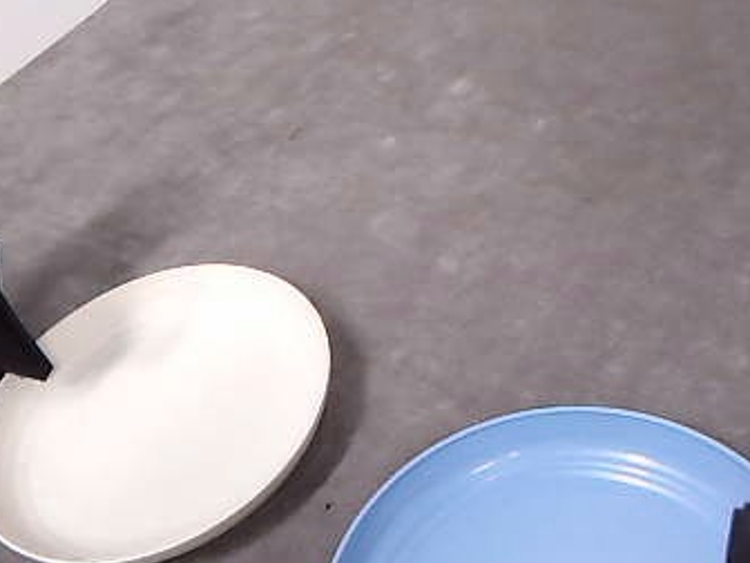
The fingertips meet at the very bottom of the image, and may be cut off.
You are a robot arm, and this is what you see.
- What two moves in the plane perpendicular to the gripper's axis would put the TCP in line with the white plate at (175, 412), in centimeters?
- It's 10.1 cm left and 18.6 cm down.
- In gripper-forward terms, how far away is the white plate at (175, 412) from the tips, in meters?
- Close to 0.388 m.
